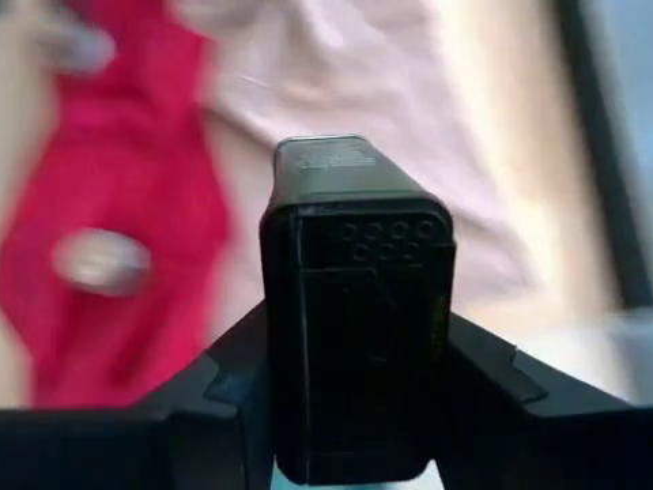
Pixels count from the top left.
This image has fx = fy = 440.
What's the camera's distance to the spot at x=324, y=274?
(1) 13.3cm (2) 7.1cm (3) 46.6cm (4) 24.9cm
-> 2
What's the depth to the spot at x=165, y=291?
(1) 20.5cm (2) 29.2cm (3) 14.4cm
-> 2
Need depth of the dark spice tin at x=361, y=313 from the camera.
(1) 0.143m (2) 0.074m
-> 2
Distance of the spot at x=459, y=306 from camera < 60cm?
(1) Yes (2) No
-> 1
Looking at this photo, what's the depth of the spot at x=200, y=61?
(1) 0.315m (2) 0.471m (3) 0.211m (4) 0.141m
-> 1
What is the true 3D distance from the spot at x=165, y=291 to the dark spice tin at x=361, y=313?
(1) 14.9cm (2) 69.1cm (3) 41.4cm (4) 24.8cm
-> 4
